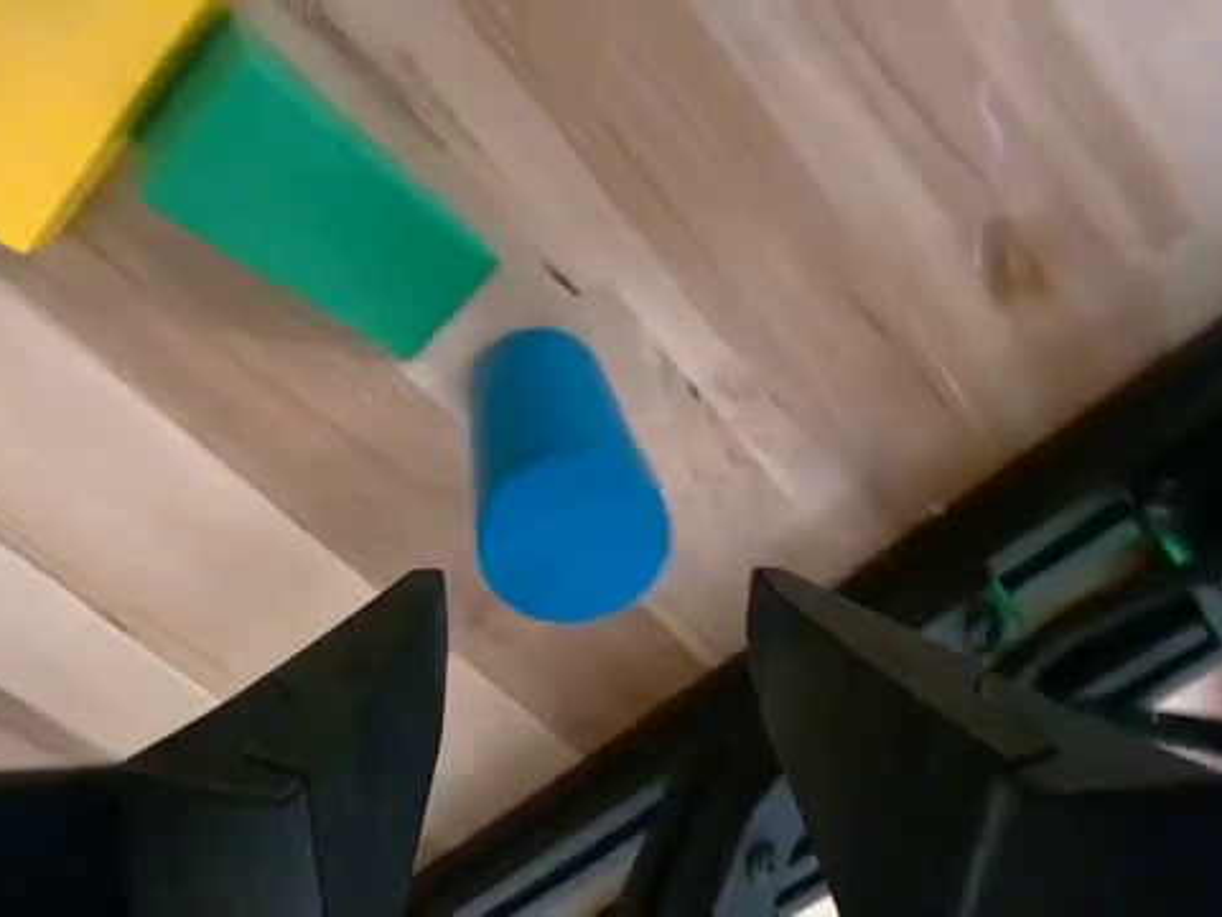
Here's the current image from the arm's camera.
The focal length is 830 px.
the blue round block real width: 28 mm.
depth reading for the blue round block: 126 mm.
